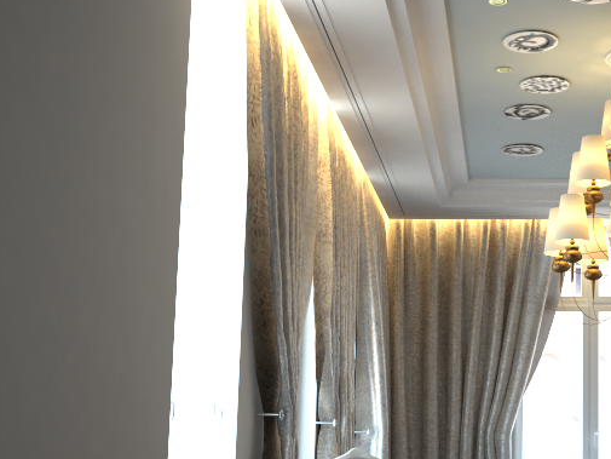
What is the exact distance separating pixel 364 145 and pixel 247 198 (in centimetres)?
335

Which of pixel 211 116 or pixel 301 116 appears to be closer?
pixel 211 116

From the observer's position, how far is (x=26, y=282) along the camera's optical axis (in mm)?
3886

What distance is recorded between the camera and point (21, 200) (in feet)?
12.7

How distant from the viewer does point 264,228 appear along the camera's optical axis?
7042mm

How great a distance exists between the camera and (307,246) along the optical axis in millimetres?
8483

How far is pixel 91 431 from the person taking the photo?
4445mm

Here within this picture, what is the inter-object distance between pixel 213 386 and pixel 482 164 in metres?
5.68

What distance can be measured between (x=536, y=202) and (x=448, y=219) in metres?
1.39

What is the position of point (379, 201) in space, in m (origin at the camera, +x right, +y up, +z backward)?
(0.89, 0.33, -12.87)

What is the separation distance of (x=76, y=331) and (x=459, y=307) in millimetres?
9116

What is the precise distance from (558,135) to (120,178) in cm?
657

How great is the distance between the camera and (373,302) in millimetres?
11591

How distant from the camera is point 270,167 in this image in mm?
7118

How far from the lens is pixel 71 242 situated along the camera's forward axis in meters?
4.28

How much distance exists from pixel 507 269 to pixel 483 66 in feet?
16.3

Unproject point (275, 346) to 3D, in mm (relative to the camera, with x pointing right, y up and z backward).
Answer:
(-200, -782, -7158)

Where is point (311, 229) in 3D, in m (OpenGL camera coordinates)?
(0.05, 0.00, -8.55)

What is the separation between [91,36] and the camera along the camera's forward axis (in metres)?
4.51

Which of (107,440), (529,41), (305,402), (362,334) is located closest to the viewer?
(107,440)

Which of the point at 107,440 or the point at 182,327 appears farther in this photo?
the point at 182,327

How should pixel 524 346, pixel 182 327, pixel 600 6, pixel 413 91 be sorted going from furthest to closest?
1. pixel 524 346
2. pixel 413 91
3. pixel 600 6
4. pixel 182 327

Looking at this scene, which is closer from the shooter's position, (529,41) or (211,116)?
(211,116)
